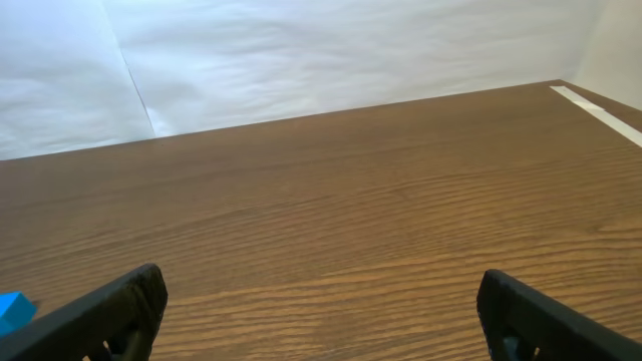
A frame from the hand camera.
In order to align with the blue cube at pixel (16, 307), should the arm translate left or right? left
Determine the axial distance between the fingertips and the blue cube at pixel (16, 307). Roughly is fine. approx. 0.09 meters
